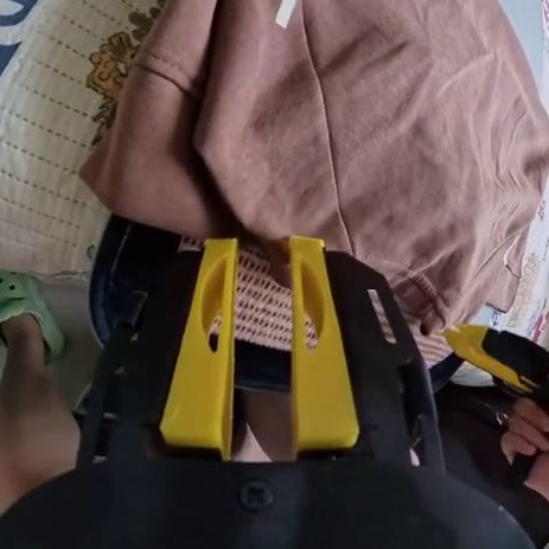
closest to cam between the point at (434, 200) and the point at (344, 237)?
Going with the point at (344, 237).
For the log: distance between the point at (434, 200) and the point at (337, 138)? A rough figure will do.
I get 11 cm.
I'd like the distance from the camera to the point at (350, 155). A rough figure will do.
The depth is 19 cm.
Would you say the point at (547, 136) lies more than 22 cm from where the camera is?
Yep
what is distance of the point at (304, 184) to the camera
A rough figure will do.
Maybe 19 cm.
Tell me the distance from the viewpoint to the point at (275, 122). A rough figure will do.
Roughly 16 cm from the viewpoint.
Could you tell me how far apart the point at (547, 136) and the point at (350, 155) really are? A rough figure will do.
It comes to 49 cm.
Find out if the point at (337, 138) is farther than 30 cm from the camera
Nope
